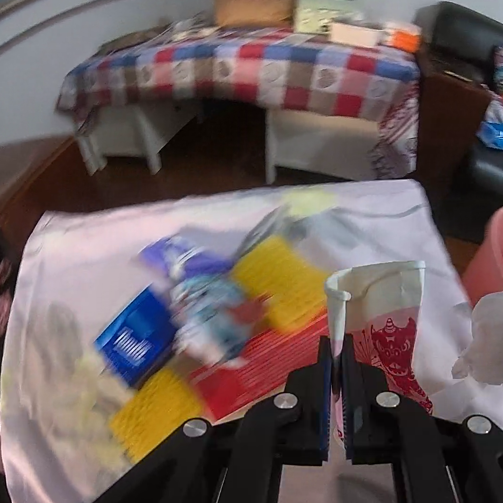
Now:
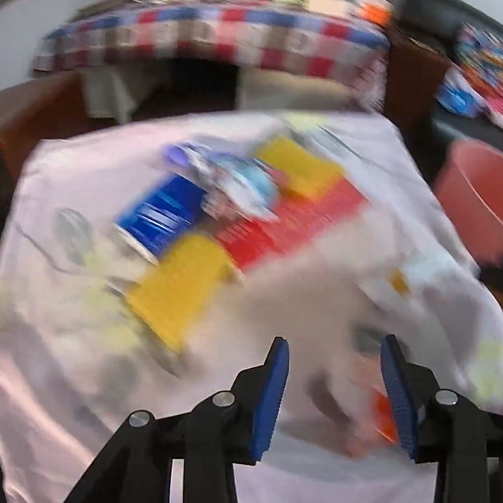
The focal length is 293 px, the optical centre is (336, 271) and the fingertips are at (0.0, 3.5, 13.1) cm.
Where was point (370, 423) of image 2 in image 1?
out of view
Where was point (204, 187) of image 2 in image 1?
[172, 317]
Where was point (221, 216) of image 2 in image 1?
[191, 355]
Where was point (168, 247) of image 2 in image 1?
[145, 376]
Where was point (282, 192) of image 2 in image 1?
[258, 326]
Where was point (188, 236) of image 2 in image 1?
[162, 370]
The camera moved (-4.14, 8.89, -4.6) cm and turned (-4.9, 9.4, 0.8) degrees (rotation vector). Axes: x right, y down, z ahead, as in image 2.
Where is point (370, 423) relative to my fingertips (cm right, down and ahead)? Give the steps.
In image 1: out of view, so can't triangulate
Depth ≈ 15.3 cm
Right of the camera ≈ 2.0 cm
Down from the camera ≈ 8.8 cm
Offset = (right, down, depth) − fingertips = (2.0, 8.8, 15.3) − (0.0, 3.5, 13.1) = (2.0, 5.3, 2.2) cm
If I closed now, would that point be between the fingertips? no
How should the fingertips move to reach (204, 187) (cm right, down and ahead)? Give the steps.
In image 1: (172, 317)
Lens distortion: too large to triangulate
Depth ≈ 23.0 cm
Right of the camera ≈ -11.6 cm
Down from the camera ≈ -7.4 cm
Offset = (right, down, depth) − fingertips = (-11.6, -7.4, 23.0) − (0.0, 3.5, 13.1) = (-11.6, -10.9, 9.9) cm
If I closed now, would that point be between the fingertips? no
